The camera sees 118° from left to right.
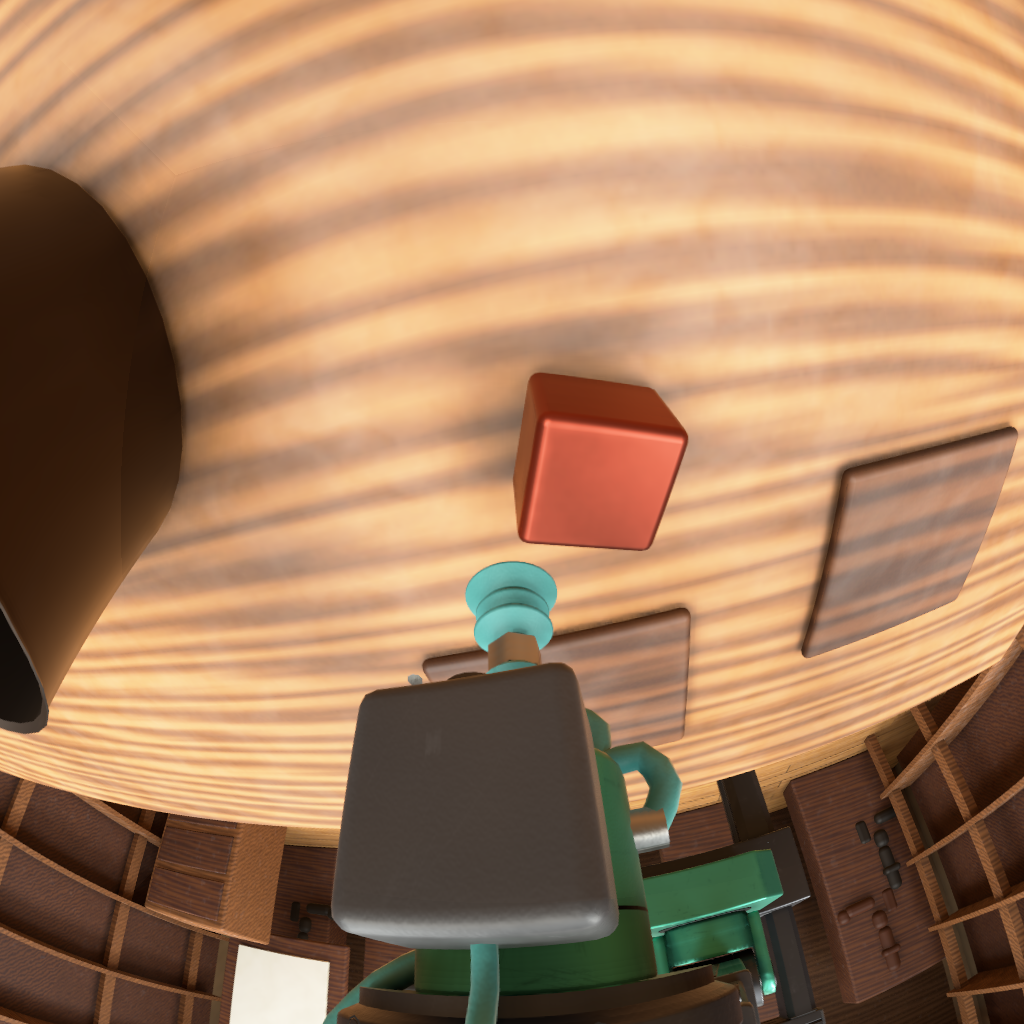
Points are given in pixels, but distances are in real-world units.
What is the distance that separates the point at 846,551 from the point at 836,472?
0.193ft

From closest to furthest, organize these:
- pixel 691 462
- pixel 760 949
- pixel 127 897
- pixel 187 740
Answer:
1. pixel 691 462
2. pixel 187 740
3. pixel 760 949
4. pixel 127 897

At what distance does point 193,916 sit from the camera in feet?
5.603

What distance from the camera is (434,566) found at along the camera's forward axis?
27.5cm

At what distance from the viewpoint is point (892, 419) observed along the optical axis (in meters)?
0.229

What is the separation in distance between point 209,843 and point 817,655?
3242 mm

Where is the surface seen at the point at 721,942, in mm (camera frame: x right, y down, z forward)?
(321, 659, 513)

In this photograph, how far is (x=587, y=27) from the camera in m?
0.125

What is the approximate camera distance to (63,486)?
12.4 cm

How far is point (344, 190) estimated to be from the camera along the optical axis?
161 mm

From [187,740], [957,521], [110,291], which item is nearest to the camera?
[110,291]

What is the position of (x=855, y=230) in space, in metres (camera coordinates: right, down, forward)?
(0.162, -0.133, 0.170)

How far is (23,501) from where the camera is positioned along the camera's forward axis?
0.340ft

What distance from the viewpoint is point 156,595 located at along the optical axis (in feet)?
0.930

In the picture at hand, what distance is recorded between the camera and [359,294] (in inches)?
7.37

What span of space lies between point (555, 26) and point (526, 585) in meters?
0.203

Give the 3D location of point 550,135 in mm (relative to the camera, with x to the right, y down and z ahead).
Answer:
(15, -144, 153)

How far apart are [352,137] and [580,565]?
24.1cm

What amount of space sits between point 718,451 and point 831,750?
136.65 inches

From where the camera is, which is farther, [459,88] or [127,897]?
[127,897]

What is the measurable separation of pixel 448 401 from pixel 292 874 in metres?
4.319

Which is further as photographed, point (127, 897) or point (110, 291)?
point (127, 897)
